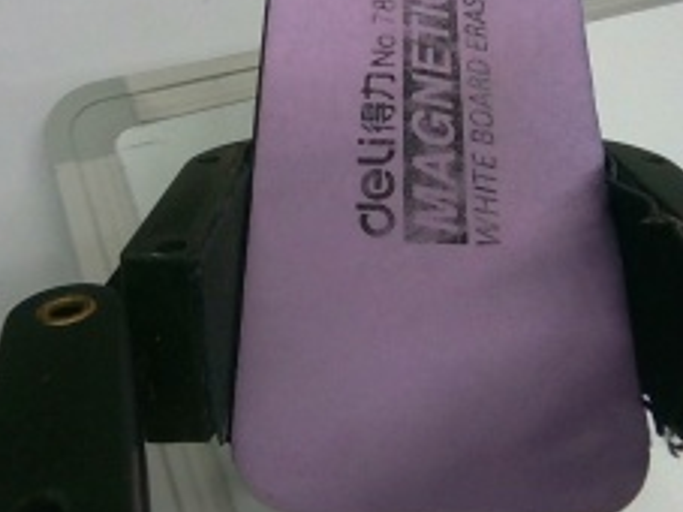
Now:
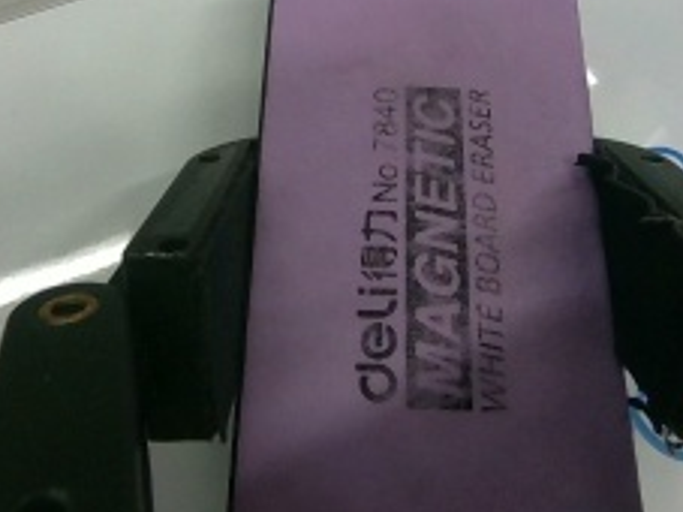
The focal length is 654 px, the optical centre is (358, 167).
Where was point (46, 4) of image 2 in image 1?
hidden
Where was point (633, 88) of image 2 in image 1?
out of view
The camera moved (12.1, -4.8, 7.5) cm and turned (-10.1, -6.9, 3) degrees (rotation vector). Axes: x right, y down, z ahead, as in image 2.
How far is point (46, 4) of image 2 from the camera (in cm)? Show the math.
In image 1: hidden, so can't triangulate
Depth ≈ 13.3 cm
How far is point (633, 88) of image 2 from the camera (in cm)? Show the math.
In image 1: out of view, so can't triangulate
Depth ≈ 13.5 cm
